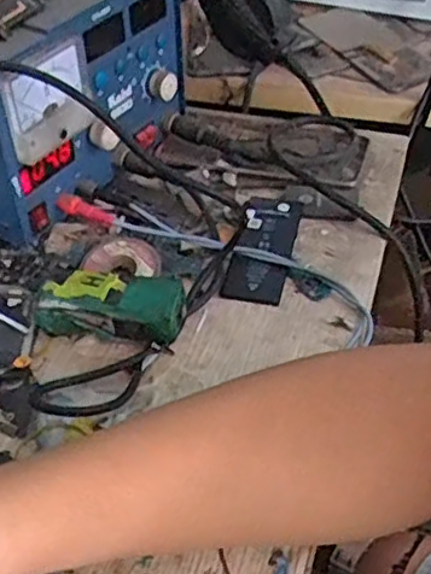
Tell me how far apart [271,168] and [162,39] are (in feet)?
0.391

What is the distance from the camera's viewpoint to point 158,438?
322mm

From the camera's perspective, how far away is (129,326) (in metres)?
0.436

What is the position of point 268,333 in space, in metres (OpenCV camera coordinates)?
(0.033, 0.029, 0.458)

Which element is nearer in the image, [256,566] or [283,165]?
[256,566]

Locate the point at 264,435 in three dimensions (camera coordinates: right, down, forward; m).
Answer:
(0.022, 0.065, 0.325)

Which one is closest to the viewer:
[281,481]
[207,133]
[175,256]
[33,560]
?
[33,560]

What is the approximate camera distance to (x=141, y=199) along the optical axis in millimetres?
543

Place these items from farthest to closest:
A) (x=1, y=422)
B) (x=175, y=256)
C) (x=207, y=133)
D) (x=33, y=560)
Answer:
(x=207, y=133), (x=175, y=256), (x=1, y=422), (x=33, y=560)

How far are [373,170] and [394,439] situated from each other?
0.951 ft

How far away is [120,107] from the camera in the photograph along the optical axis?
0.537m

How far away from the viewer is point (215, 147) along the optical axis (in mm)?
575

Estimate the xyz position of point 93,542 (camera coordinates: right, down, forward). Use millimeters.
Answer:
(-49, 103, 300)

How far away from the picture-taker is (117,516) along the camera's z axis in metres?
0.302

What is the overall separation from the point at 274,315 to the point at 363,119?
303 mm

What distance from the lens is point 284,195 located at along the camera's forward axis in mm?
552

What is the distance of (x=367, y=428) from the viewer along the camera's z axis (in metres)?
0.332

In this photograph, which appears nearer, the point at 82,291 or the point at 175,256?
the point at 82,291

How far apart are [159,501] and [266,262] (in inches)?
8.60

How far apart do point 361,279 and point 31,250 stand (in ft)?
0.718

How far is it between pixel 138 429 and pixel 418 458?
125mm

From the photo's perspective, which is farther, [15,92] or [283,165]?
[283,165]

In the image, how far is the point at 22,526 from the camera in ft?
0.941
